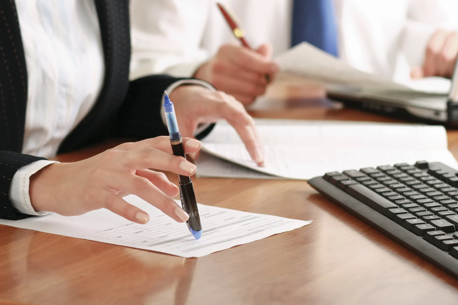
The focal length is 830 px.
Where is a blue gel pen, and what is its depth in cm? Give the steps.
Position in the image: (182, 179)
Edge pixels: (165, 91), (197, 238)
Apparent span = sqrt((197 - 165)**2 + (238 - 91)**2) = 150 px
Actual span ~ 12.7 cm
Distance from the camera = focal length * actual span / apparent span = 830 * 12.7 / 150 = 70.3 cm
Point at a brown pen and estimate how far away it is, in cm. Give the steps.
Position in the image: (236, 29)
Edge pixels: (219, 3), (270, 82)
Apparent span = sqrt((270 - 219)**2 + (82 - 3)**2) = 94 px
Actual span ~ 13.2 cm
Distance from the camera = focal length * actual span / apparent span = 830 * 13.2 / 94 = 116.6 cm
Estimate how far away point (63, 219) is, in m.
0.75
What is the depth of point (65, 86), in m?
0.92
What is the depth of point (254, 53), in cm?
117.7
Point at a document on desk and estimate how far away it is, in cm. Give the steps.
Position in the image: (325, 146)
Edge pixels: (202, 150), (447, 142)
Apparent span = sqrt((447 - 202)**2 + (150 - 142)**2) = 245 px
Actual span ~ 28.3 cm
Distance from the camera = focal length * actual span / apparent span = 830 * 28.3 / 245 = 95.9 cm
